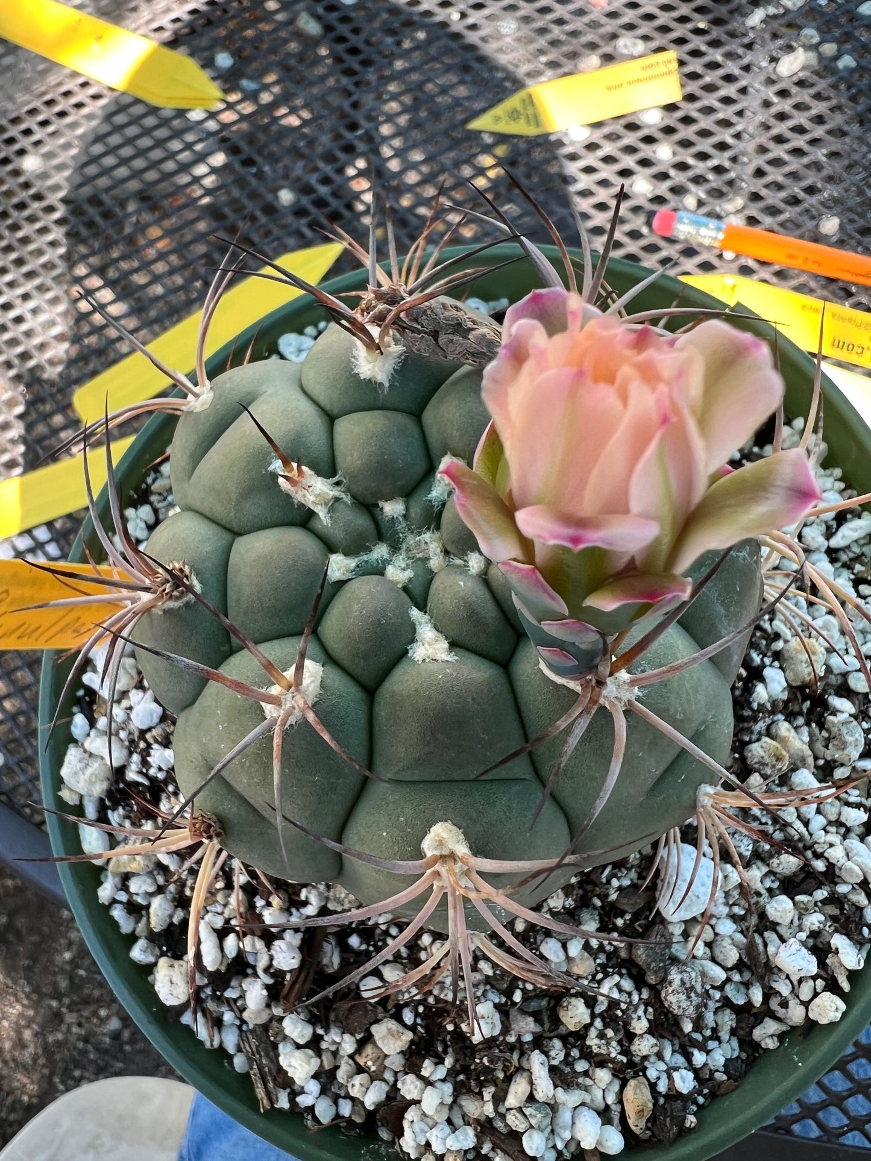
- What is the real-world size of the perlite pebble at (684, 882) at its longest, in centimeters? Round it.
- roughly 2 cm
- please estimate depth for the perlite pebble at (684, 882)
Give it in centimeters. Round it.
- roughly 34 cm
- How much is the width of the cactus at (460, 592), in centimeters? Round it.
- roughly 12 cm
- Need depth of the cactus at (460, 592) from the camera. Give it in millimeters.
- roughly 251 mm
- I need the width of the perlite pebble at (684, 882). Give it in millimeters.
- roughly 12 mm
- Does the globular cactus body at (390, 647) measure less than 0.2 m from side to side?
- yes
